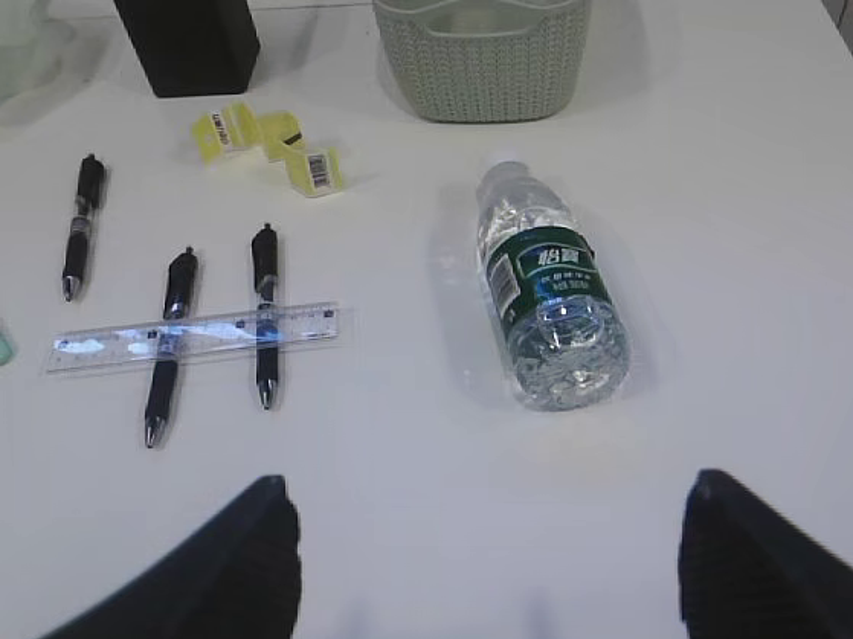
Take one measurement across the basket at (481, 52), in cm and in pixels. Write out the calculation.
Real size ≈ 13.5 cm
Edge pixels: (388, 61), (580, 61)
Apparent size = 580 − 388 = 192 px
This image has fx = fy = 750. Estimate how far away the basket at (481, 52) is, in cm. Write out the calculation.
Depth = focal length × real size ÷ apparent size = 750 × 13.5 ÷ 192 = 52.7 cm
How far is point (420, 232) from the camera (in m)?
0.487
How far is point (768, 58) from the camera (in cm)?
58.7
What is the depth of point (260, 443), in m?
0.391
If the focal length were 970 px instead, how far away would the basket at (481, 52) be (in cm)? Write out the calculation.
Depth = focal length × real size ÷ apparent size = 970 × 13.5 ÷ 192 = 68.2 cm
